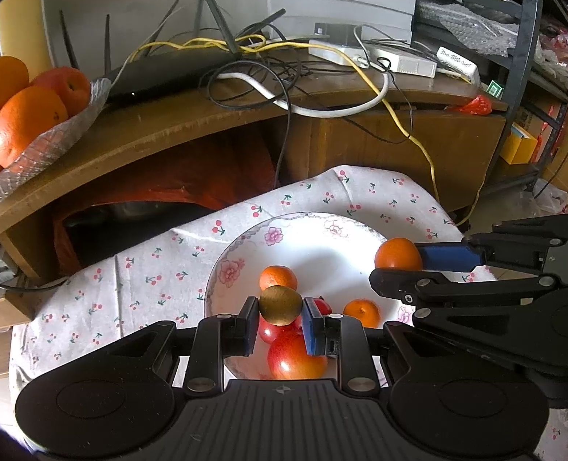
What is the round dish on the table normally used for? Serving or holding food
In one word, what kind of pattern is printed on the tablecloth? Floral
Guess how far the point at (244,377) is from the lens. The camera sees the point at (244,377) at a depth of 0.174 meters.
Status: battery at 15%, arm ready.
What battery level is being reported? The battery level is reported as 15%.
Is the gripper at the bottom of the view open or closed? The gripper looks closed, or nearly so, with a small round fruit between its fingertips.
